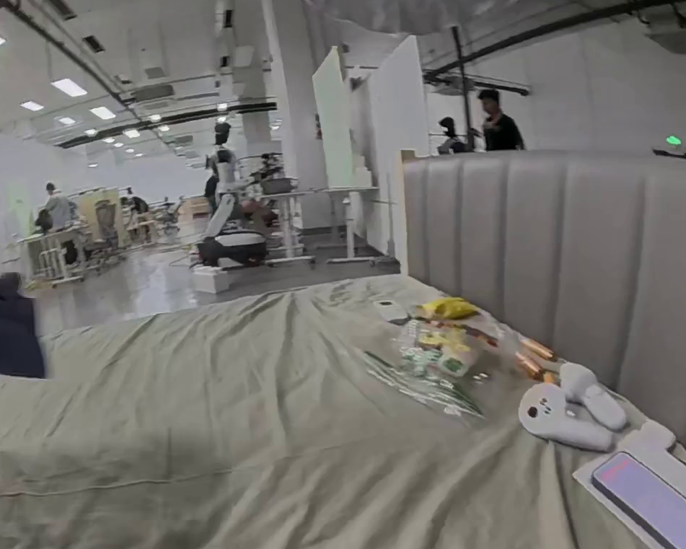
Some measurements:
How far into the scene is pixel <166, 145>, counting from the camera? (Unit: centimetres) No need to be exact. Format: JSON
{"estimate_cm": 695}
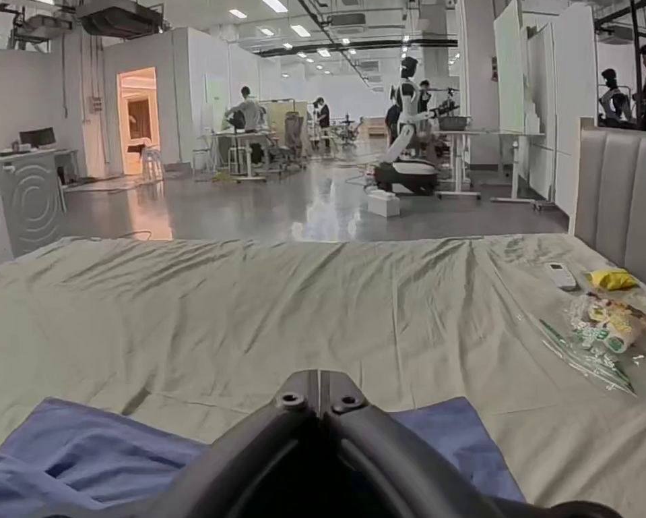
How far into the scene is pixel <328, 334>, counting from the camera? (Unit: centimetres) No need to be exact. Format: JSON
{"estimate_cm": 69}
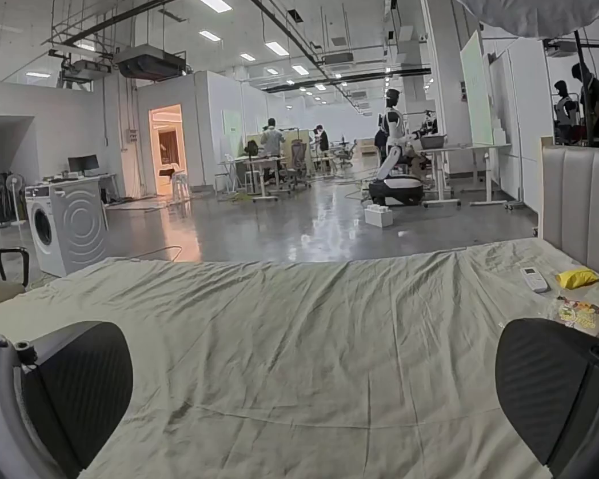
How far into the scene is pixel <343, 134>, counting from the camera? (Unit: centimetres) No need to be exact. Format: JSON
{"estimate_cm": 728}
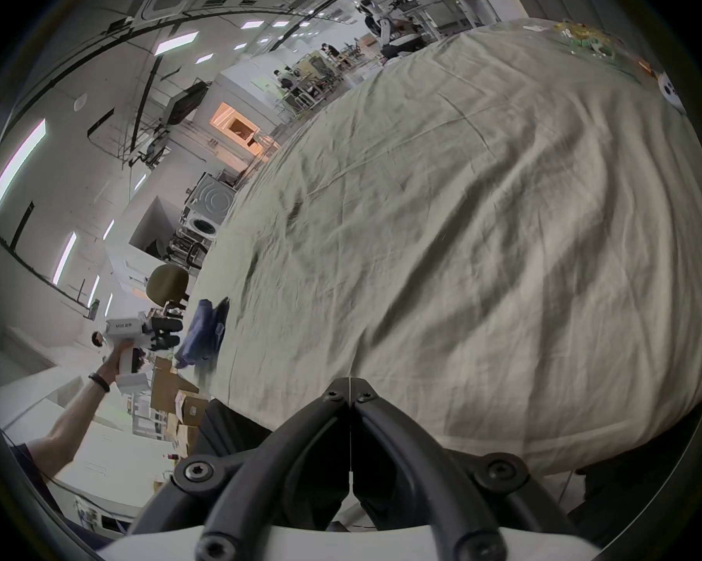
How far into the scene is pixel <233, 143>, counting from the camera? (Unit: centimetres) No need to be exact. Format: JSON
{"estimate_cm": 578}
